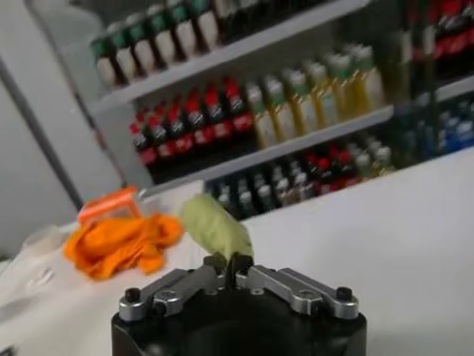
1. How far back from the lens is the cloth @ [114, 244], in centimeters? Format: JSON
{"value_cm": 67.2}
